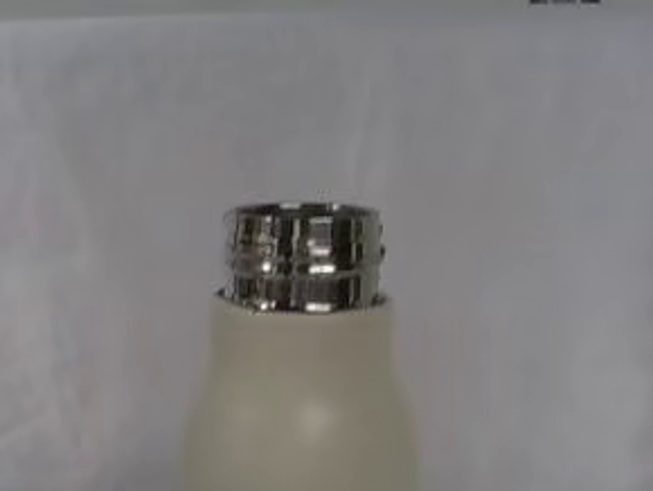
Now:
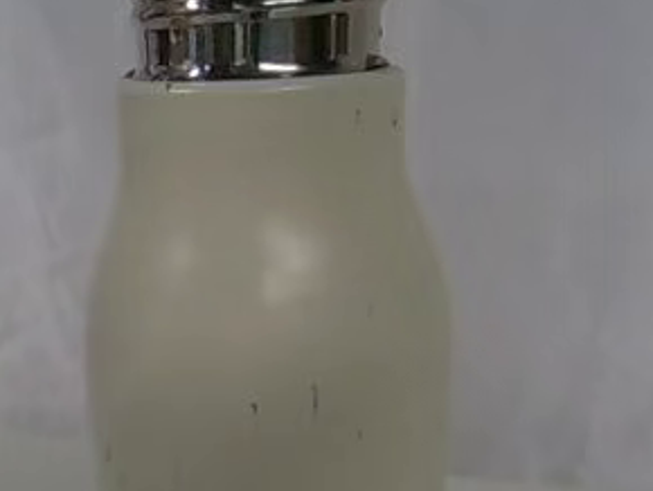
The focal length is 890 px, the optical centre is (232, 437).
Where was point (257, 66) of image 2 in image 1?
[305, 305]
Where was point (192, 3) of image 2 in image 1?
[266, 266]
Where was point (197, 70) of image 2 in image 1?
[267, 304]
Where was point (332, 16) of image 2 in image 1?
[352, 278]
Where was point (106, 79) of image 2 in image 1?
[118, 214]
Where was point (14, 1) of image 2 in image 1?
[42, 145]
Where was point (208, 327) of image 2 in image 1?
[270, 461]
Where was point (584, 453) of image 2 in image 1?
out of view
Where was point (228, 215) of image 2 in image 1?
[285, 393]
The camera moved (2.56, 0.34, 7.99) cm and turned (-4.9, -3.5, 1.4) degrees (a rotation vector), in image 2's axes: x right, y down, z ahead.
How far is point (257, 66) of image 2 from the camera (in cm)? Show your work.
Same point in image 1: (305, 305)
Lens distortion: small
With the camera's turn undone = (305, 305) rotated by (4.9, 3.5, -1.4) degrees = (358, 222)
Shift in y = 222 − 66 = 156 px
Pixels from centre = 222 − 437 = -215 px
Depth = (focal length × move down − pixels from centre × move ahead) ÷ shift = (890 × 0.34 − (-215) × 7.99) ÷ 156 = (302.6 − (-1717.85)) ÷ 156 = 2020.45 ÷ 156 = 13.0 cm
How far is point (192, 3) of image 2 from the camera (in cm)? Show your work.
Same point in image 1: (266, 266)
Lens distortion: small
With the camera's turn undone = (266, 266) rotated by (4.9, 3.5, -1.4) degrees = (317, 183)
Shift in y = 183 − 3 = 180 px
Pixels from centre = 183 − 437 = -254 px
Depth = (focal length × move down − pixels from centre × move ahead) ÷ shift = (890 × 0.34 − (-254) × 7.99) ÷ 180 = (302.6 − (-2029.46)) ÷ 180 = 2332.06 ÷ 180 = 13.0 cm
